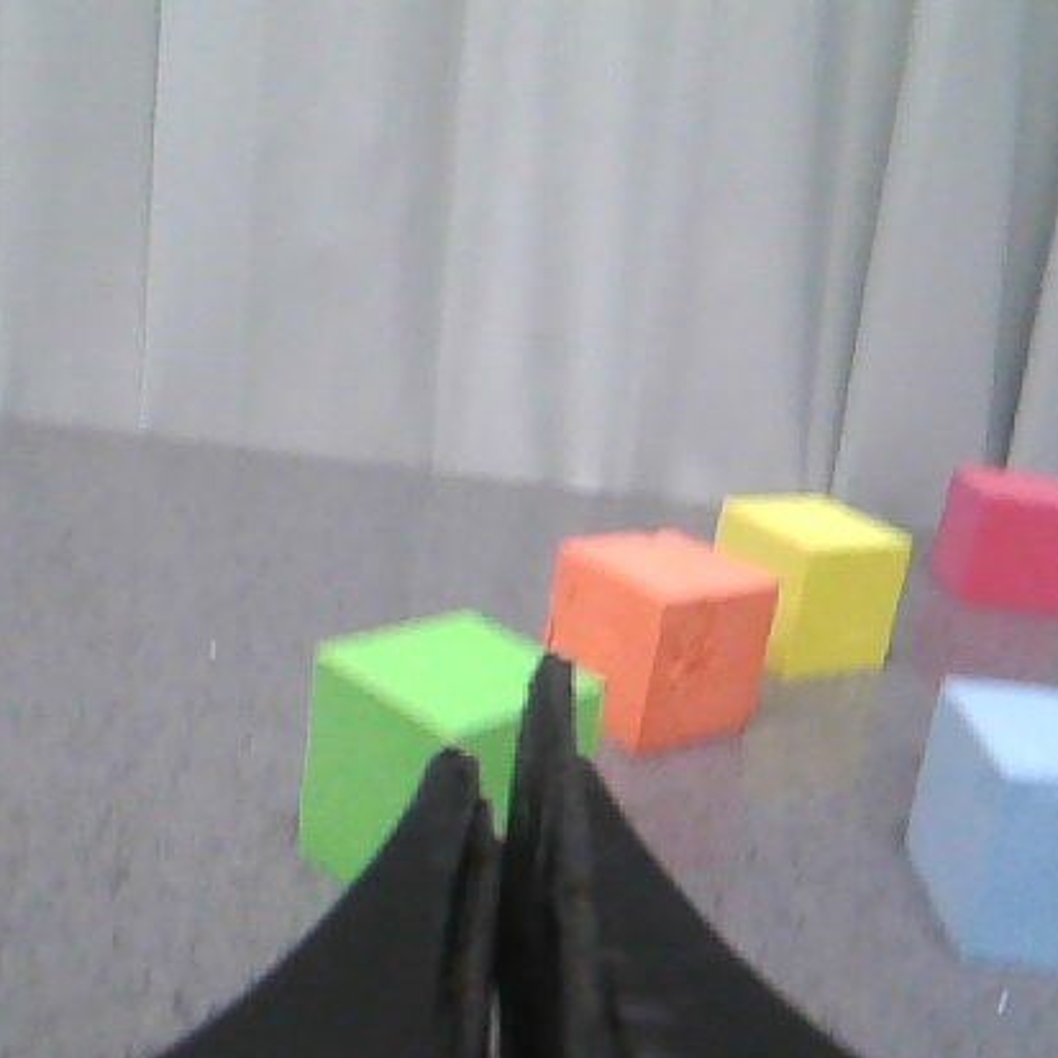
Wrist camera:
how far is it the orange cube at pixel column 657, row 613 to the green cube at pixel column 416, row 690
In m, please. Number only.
0.130
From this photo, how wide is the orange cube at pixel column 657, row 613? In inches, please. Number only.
3.2
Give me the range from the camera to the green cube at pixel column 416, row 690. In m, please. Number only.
0.338
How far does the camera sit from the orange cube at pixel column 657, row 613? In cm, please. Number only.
44.2
